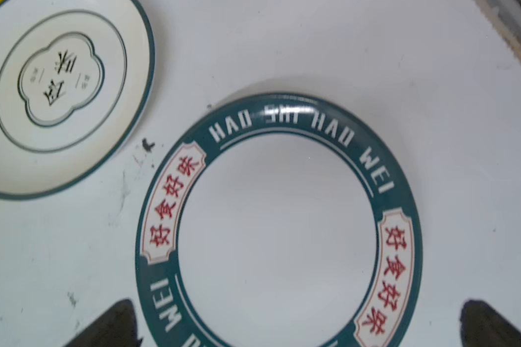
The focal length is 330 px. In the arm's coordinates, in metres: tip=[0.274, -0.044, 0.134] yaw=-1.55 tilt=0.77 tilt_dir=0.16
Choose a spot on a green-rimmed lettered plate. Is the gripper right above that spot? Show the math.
Green-rimmed lettered plate: pixel (276, 234)
Spot straight below the gripper: (319, 269)
Gap right in the picture ~ -0.028 m
Gap up in the picture ~ 0.022 m
Picture right, in the arm's axes = (cos(yaw), sin(yaw)) = (cos(-1.55), sin(-1.55)) = (0.021, -1.000)
Picture up, in the arm's axes = (-sin(yaw), cos(yaw)) = (1.000, 0.021)
Move = gap right * picture right + gap up * picture up = -0.028 * (0.021, -1.000) + 0.022 * (1.000, 0.021) = (0.021, 0.028) m
New position = tip + move = (0.274, -0.044) + (0.021, 0.028) = (0.295, -0.016) m
Distance to move = sqrt(0.021**2 + 0.028**2) = 0.035 m
Lined up (within 0.02 m)? 0.035 >= 0.02, so no
